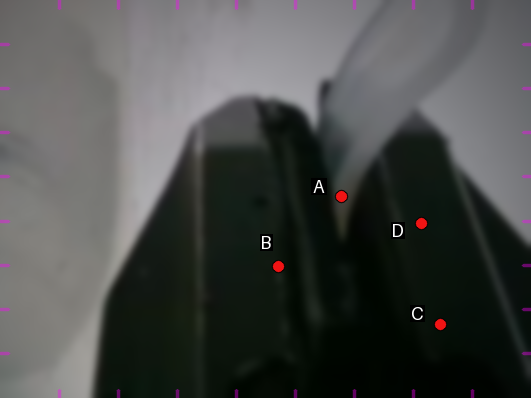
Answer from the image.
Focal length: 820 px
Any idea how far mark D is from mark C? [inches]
0.3 inches
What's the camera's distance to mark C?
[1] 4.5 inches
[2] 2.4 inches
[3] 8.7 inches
[2]
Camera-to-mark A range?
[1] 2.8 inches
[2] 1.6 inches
[1]
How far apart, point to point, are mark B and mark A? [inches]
0.4 inches
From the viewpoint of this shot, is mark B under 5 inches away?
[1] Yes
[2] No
[1]
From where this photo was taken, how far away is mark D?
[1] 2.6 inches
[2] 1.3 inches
[1]
